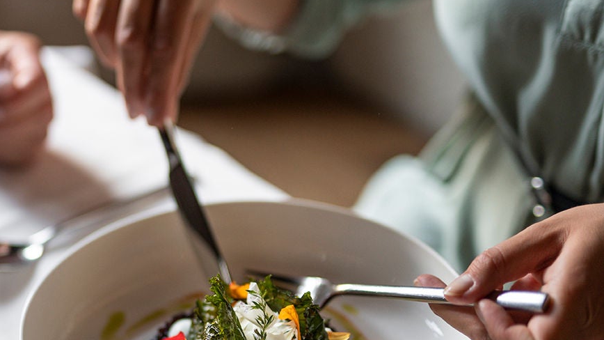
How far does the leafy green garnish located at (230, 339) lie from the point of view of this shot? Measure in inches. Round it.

20

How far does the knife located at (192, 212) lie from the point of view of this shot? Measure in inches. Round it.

25

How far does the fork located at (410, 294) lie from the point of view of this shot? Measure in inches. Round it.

21

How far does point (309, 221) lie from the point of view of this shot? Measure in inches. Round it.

25

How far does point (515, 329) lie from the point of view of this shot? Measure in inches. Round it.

19

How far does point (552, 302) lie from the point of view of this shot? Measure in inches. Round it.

19

